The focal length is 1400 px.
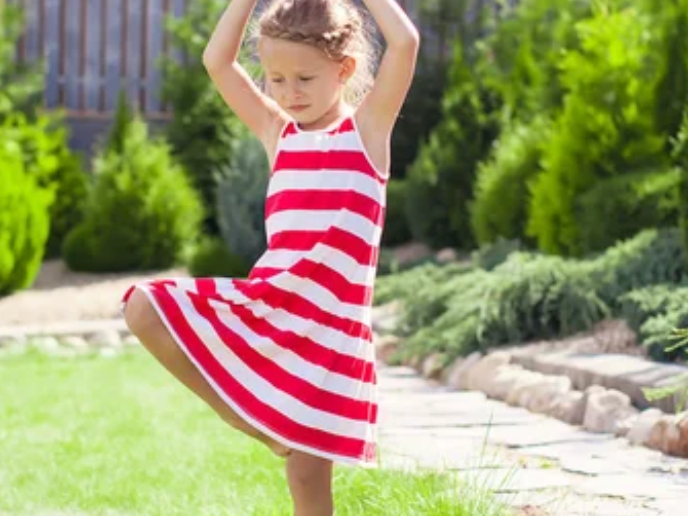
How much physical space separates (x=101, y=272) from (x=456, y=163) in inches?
121

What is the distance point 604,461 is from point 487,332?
104 inches

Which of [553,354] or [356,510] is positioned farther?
[553,354]

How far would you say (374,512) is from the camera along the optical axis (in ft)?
11.6

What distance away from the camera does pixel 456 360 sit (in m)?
6.89

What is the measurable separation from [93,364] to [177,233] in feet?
11.5

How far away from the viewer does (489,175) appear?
9947mm

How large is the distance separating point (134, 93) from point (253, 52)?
11087 millimetres

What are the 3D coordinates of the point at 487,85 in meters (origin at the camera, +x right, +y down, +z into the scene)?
(1.16, -1.40, 11.37)

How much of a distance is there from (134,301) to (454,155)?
860cm

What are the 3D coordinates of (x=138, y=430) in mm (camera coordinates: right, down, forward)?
(-775, 651, 5295)

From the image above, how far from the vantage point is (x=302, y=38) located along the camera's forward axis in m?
2.79

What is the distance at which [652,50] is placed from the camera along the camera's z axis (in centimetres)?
838

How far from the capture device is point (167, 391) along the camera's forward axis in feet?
21.7

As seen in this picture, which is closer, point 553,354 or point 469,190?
point 553,354

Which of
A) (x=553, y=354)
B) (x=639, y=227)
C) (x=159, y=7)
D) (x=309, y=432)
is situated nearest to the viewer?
(x=309, y=432)

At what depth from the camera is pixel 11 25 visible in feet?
42.9

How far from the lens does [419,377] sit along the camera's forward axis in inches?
282

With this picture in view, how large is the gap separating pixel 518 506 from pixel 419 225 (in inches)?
325

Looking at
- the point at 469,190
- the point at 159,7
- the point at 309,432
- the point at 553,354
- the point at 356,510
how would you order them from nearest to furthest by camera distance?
the point at 309,432, the point at 356,510, the point at 553,354, the point at 469,190, the point at 159,7

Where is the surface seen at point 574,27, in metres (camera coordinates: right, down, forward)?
(1.70, -1.70, 10.38)

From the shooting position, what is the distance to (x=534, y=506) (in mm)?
3149

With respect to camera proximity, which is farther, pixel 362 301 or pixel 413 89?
pixel 413 89
